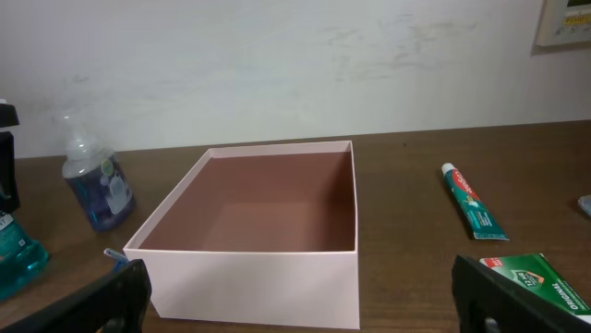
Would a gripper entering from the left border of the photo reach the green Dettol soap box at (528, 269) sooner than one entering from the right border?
No.
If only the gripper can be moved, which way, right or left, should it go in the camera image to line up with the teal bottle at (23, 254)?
Left.
